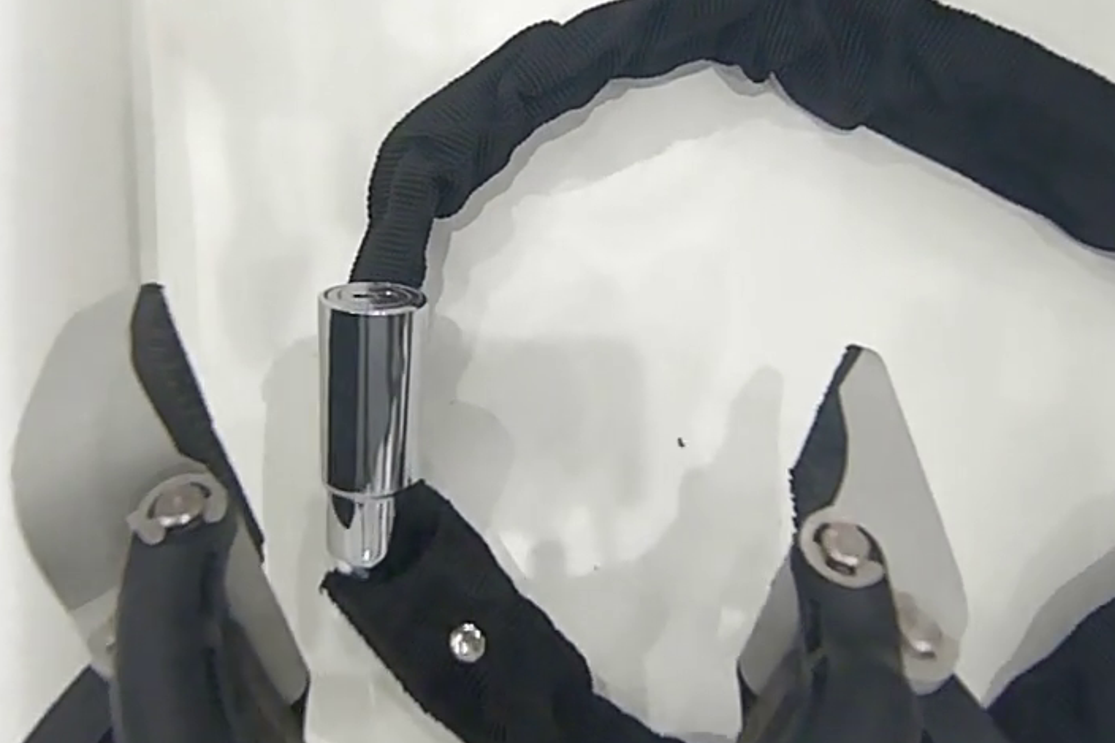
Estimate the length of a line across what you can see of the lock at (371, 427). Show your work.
True size ≈ 1.5 cm
Endpoints: (322, 427), (409, 427)
Apparent size = 409 - 322 = 87 px
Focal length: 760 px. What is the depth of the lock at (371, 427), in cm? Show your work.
Depth = focal length · true size / apparent size = 760 · 1.5 / 87 = 13.1 cm
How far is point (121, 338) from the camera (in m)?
0.101
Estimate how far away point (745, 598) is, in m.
0.157
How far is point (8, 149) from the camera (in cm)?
14.0
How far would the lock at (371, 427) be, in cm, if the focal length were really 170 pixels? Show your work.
Depth = focal length · true size / apparent size = 170 · 1.5 / 87 = 2.9 cm
